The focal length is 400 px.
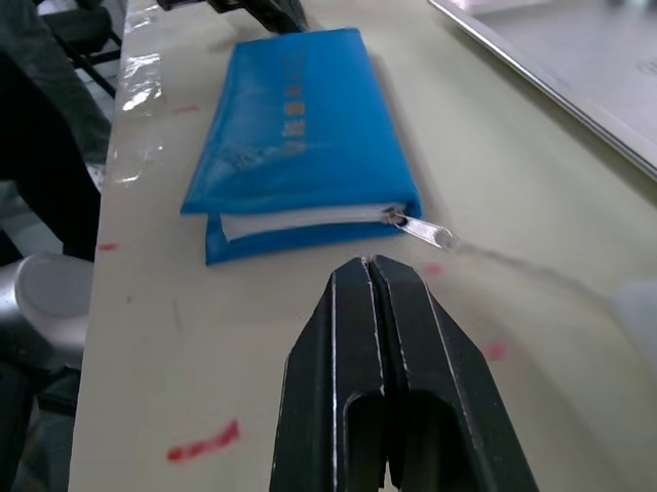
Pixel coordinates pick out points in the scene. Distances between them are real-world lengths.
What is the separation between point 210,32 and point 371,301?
0.343 m

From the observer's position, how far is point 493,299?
5.26 inches

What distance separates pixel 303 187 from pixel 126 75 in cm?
22.5

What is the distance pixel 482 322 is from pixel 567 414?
0.110 ft

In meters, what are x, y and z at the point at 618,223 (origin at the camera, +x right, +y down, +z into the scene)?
(0.108, -0.007, 0.149)

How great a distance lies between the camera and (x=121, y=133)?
0.238m

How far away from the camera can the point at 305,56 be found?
234 millimetres

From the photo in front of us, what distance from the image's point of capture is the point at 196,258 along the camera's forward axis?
16.3cm

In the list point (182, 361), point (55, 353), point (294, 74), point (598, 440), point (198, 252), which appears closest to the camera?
point (598, 440)

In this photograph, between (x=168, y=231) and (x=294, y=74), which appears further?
(x=294, y=74)

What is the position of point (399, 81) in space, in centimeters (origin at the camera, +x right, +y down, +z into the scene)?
(4.2, -9.6, 24.0)

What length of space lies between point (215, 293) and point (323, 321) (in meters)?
0.091

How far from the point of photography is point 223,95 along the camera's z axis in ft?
0.701

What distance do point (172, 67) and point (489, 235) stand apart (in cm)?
26.0

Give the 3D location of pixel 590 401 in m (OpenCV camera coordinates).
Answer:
(0.073, 0.044, 0.110)

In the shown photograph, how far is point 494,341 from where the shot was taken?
125 millimetres

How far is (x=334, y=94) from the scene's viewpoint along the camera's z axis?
0.649ft

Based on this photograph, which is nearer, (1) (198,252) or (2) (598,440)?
(2) (598,440)

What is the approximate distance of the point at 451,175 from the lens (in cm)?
17.7

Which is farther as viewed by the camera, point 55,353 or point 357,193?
point 55,353

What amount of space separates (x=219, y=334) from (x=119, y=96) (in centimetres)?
21.4

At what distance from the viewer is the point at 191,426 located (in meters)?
0.118

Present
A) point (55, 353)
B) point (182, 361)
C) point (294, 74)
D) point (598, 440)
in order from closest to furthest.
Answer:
point (598, 440)
point (182, 361)
point (294, 74)
point (55, 353)
